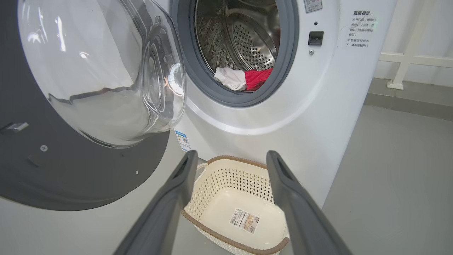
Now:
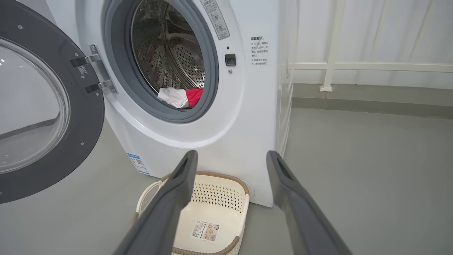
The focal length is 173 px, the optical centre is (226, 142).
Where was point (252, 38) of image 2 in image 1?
[355, 12]
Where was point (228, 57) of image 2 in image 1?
[313, 35]
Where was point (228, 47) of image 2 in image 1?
[316, 23]
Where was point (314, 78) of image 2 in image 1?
[382, 71]
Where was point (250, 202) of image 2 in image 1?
hidden
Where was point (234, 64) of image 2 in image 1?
[319, 44]
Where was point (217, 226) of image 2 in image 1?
[257, 218]
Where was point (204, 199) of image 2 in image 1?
[245, 188]
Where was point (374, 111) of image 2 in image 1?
[452, 119]
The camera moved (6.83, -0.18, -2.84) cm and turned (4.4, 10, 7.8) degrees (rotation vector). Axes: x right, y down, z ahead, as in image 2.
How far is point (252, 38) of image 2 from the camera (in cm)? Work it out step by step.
In image 1: (355, 12)
Lens distortion: too large to triangulate
Depth ≈ 30.4 cm
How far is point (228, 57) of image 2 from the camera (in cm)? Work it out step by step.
In image 1: (313, 35)
Lens distortion: small
Corrected for the turn = (313, 35) rotated by (-4.4, -10, -7.8) degrees = (263, 51)
Shift in x = 263 - 228 = 35 px
Pixels from centre = 263 - 226 = 37 px
Depth = (focal length × move right - pixels from centre × move ahead) / shift = (173 × 6.83 - 37 × (-2.84)) / 35 = (1181.59 - (-105.08)) / 35 = 1286.67 / 35 = 36.8 cm
